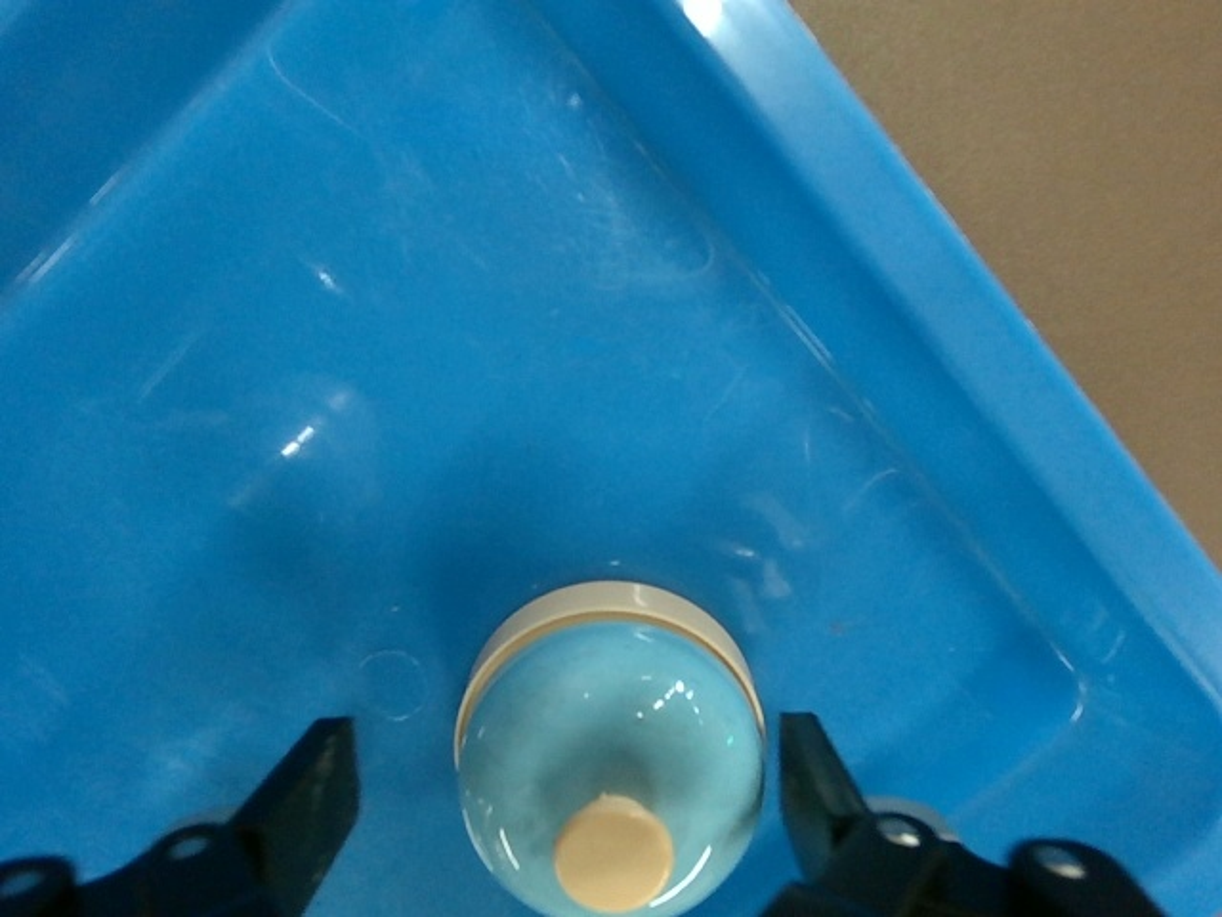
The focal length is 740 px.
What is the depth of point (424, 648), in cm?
15.9
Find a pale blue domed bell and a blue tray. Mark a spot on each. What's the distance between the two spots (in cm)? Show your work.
Pale blue domed bell: pixel (611, 738), depth ≈ 12.8 cm
Blue tray: pixel (917, 247), depth ≈ 11.5 cm
Difference across the image ≈ 9.5 cm
Depth difference = 12.8 − 11.5 = 1.3 cm
Total distance = √(difference across the image² + depth difference²) = √(9.5² + 1.3²) = 9.6 cm
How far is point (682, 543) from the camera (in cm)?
15.5
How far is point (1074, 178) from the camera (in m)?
0.144
